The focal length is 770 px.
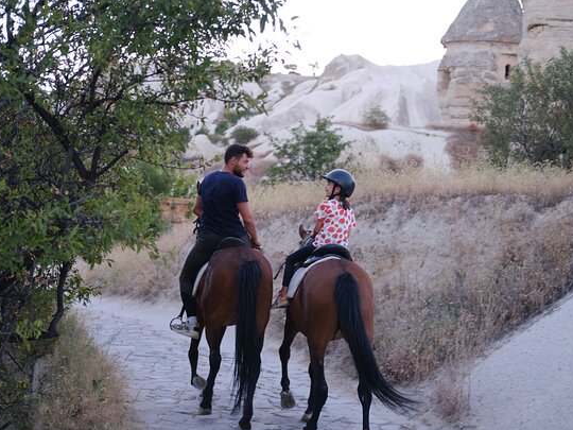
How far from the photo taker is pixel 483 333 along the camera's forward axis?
10.1 metres

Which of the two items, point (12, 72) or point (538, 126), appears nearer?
point (12, 72)

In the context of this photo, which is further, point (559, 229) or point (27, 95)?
point (559, 229)

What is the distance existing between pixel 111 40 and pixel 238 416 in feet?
14.8

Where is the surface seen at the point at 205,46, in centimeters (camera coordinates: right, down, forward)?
(-72, -149, 680)

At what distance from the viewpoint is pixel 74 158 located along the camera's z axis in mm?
6564

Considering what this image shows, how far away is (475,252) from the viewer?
12766 mm

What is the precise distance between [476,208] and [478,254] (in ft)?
6.84

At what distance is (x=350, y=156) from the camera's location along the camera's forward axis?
28.3 meters

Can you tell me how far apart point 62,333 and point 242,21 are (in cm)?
518

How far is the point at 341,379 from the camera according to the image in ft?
36.0

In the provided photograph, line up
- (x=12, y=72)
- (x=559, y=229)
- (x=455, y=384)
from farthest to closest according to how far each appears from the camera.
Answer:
(x=559, y=229) → (x=455, y=384) → (x=12, y=72)

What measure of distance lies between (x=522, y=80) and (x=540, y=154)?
230cm

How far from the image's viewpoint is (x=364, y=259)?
14.9 meters

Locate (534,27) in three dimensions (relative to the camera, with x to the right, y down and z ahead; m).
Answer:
(7.55, -5.73, 23.63)

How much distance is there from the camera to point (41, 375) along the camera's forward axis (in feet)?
26.1

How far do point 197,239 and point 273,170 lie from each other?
1955 cm

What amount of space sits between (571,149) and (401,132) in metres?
22.8

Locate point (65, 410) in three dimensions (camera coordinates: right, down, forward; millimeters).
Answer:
(-2036, 1797, 7033)

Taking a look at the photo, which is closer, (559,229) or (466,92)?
(559,229)

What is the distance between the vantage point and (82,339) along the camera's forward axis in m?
9.63

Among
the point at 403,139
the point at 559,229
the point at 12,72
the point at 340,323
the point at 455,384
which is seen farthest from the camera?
the point at 403,139

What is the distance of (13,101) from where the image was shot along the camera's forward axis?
19.3 ft
